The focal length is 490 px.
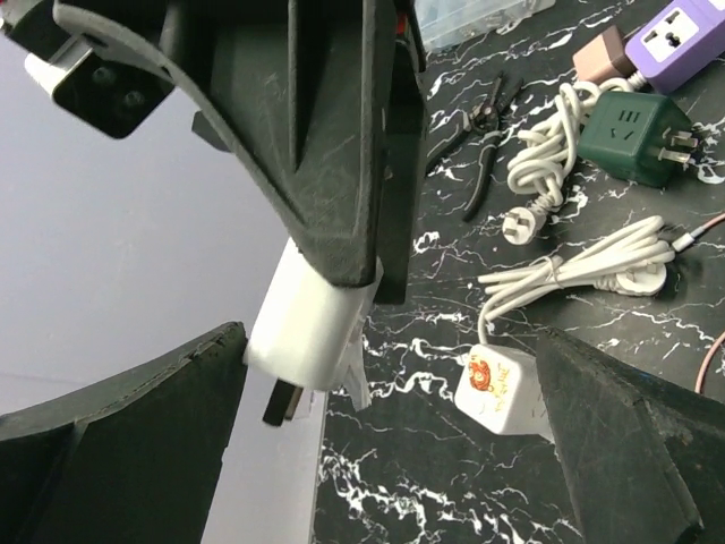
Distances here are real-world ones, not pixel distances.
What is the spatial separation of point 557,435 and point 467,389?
0.876 ft

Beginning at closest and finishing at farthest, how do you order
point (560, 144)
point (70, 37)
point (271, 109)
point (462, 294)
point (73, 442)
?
point (73, 442) < point (271, 109) < point (70, 37) < point (560, 144) < point (462, 294)

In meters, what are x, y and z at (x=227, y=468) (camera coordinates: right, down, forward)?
(-0.176, 0.258, 0.651)

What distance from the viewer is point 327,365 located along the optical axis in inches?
5.31

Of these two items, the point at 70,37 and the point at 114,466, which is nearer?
the point at 114,466

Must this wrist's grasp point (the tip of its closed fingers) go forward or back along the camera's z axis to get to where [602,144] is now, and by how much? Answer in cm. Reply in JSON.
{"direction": "forward", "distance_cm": 22.2}

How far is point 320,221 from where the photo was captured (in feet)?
0.426

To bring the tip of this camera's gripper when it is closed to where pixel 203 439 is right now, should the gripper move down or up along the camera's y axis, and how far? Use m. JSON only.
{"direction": "down", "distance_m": 0.021}

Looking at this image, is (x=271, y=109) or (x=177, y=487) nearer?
(x=177, y=487)

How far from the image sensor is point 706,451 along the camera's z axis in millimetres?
64

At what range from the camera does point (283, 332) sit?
134 mm

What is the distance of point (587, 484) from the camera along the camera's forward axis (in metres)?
0.106

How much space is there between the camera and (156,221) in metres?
0.636

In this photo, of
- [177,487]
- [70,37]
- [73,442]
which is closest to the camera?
[73,442]

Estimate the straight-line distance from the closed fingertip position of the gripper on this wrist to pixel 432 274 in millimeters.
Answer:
440

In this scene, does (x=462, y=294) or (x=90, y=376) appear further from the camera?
(x=90, y=376)

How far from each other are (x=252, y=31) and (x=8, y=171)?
1.787ft

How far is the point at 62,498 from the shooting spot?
71mm

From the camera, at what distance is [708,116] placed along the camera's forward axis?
36.1cm

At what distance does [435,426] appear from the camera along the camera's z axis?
52.7cm

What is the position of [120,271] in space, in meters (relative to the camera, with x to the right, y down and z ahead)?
(-0.288, -0.001, 0.607)

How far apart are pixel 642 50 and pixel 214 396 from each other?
0.431 meters

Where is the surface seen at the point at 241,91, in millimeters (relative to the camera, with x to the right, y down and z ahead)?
(-34, -52, 143)

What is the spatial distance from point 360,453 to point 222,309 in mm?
263

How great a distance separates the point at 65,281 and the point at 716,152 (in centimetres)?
65.3

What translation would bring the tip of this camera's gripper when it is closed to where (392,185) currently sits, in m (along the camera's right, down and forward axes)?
(0.003, -0.051, 0.033)

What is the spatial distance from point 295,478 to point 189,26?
66.7 cm
